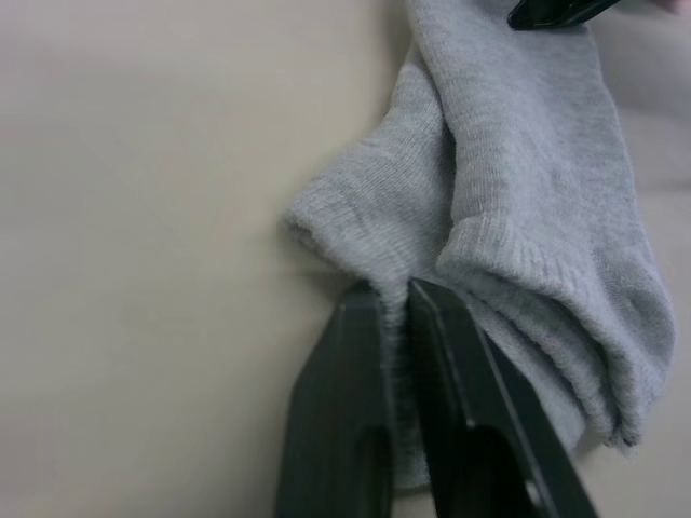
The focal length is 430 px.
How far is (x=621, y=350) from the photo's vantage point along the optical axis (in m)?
0.101

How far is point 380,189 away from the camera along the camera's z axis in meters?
0.099

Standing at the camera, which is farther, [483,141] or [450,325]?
[483,141]

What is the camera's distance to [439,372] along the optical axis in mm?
66

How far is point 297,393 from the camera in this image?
6.6cm

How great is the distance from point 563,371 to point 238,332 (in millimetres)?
78

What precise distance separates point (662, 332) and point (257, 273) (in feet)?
0.362

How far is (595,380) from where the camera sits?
10.4 cm

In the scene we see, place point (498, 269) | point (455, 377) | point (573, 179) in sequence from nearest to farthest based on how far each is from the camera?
point (455, 377), point (498, 269), point (573, 179)

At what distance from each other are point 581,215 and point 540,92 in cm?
5.3

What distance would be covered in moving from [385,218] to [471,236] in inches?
0.77

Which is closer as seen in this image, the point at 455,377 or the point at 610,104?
the point at 455,377

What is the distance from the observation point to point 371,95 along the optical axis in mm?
128

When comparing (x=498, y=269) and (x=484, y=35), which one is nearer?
(x=498, y=269)

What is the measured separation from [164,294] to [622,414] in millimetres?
113

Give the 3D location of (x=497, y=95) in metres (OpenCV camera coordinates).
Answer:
(0.044, -0.047, 0.121)

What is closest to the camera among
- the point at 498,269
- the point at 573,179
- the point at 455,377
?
the point at 455,377

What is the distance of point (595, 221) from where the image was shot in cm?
12.6

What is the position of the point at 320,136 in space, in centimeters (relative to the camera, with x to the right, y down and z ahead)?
(-0.6, -3.3, 11.5)

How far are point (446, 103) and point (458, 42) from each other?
0.025 metres

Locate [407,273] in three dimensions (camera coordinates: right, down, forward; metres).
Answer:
(0.014, 0.003, 0.094)

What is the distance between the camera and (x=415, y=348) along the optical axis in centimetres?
8.1

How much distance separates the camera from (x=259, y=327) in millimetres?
91
